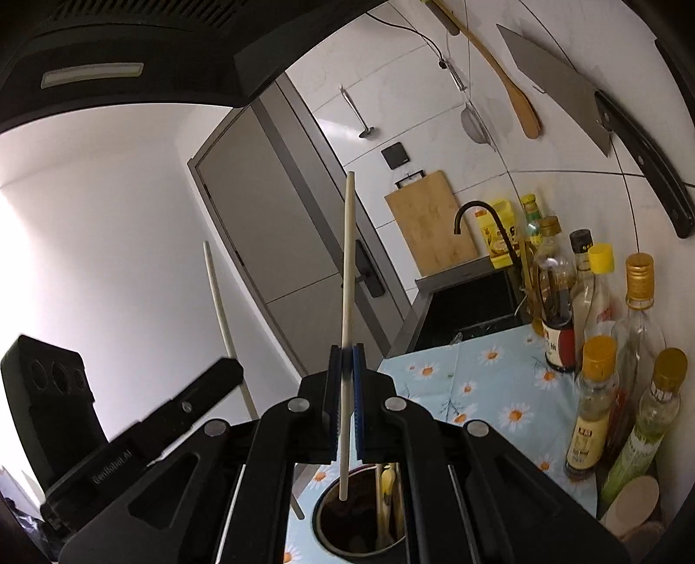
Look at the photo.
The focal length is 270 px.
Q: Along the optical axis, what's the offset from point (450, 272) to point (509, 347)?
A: -0.52 metres
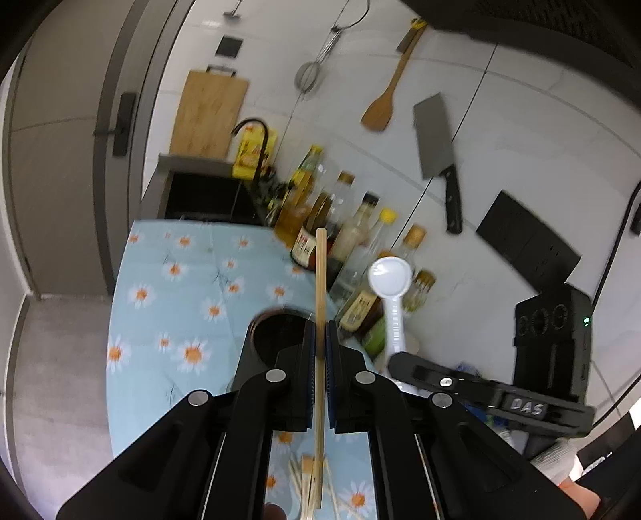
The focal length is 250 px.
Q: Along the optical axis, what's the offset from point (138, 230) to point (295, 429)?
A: -0.42 metres
